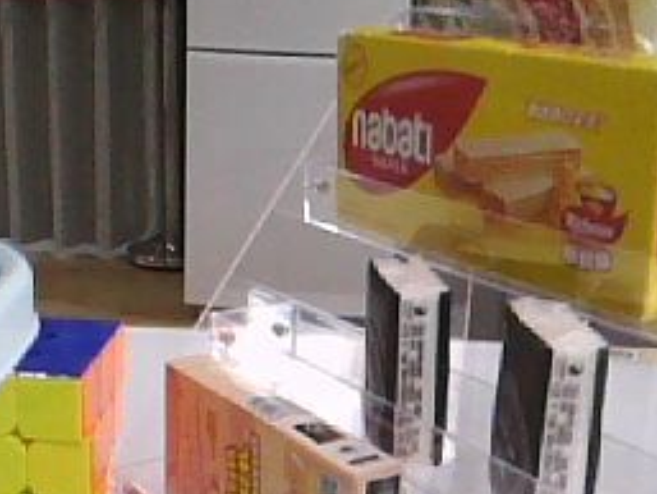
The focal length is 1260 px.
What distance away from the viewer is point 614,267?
478mm

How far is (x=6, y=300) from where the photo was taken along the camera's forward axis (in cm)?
33.1

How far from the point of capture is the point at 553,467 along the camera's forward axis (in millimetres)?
436

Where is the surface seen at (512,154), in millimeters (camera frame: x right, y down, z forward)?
(73, -36, 513)

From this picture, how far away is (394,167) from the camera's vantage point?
57.7 centimetres

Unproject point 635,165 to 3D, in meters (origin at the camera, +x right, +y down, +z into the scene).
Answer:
(0.109, -0.029, 0.465)

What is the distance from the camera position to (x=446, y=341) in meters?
0.497

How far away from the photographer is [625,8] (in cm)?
51.5

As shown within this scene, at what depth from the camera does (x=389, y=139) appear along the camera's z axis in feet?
1.895

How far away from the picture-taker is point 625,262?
1.555 ft

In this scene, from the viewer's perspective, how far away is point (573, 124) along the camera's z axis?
485 millimetres
